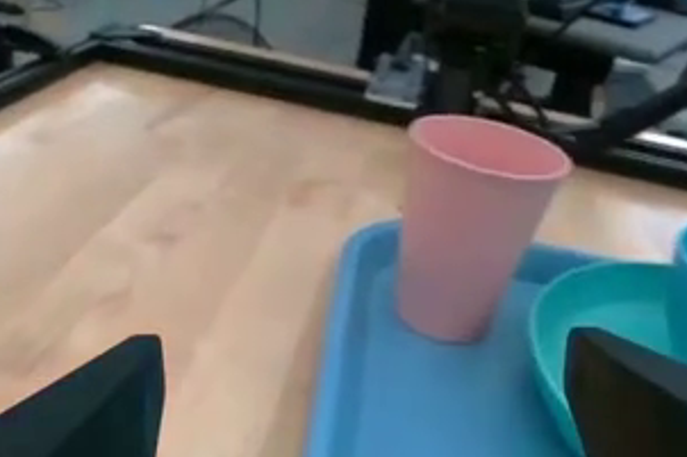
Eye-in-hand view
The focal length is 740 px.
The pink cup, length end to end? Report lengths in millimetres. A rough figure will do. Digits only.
122

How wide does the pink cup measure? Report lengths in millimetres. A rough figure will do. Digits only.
68

